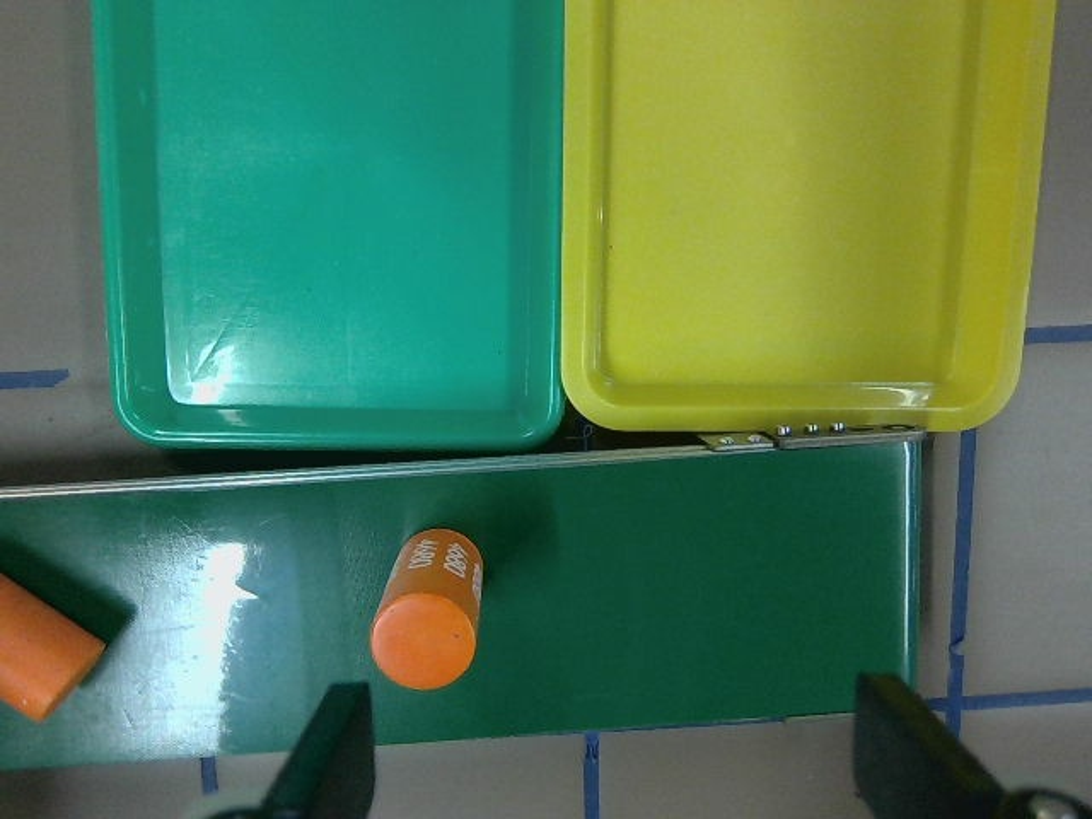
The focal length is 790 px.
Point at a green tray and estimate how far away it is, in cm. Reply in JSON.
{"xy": [331, 174], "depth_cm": 45.0}
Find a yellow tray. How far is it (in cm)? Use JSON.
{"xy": [802, 178], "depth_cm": 46.1}
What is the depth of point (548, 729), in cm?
43.6
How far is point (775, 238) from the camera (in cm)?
46.6
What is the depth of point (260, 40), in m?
0.44
